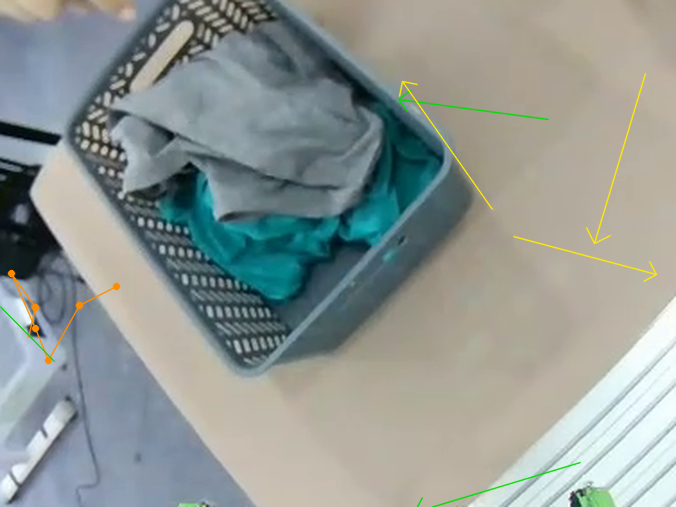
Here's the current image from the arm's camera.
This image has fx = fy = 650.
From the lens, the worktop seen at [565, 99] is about 51 cm away.
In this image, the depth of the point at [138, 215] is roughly 54 cm.
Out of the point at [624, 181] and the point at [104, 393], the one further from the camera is the point at [104, 393].
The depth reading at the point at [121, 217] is 52 cm.
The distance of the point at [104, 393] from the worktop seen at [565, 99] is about 131 cm.
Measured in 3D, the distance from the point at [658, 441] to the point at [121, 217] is 50 cm.
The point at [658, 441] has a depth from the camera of 51 cm.
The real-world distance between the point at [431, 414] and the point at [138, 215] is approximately 30 cm.
